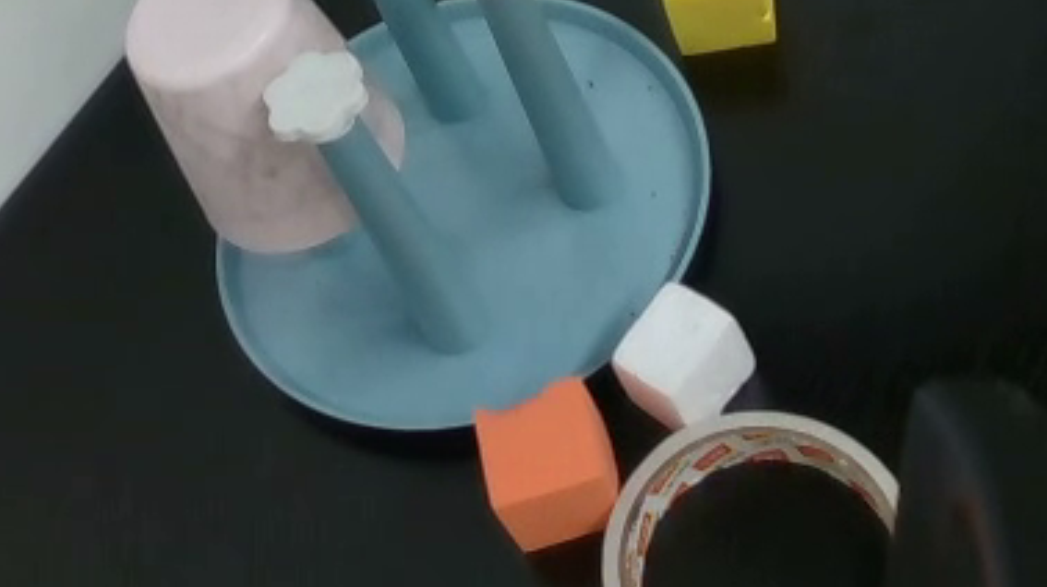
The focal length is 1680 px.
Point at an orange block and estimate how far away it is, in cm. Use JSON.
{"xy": [544, 449], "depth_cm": 52.3}
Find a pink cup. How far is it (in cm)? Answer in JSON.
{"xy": [225, 20], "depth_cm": 53.7}
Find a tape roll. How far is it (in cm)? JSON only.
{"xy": [760, 436], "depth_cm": 51.8}
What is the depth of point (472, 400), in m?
0.583
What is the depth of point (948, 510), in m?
0.101
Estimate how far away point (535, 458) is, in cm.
52.3
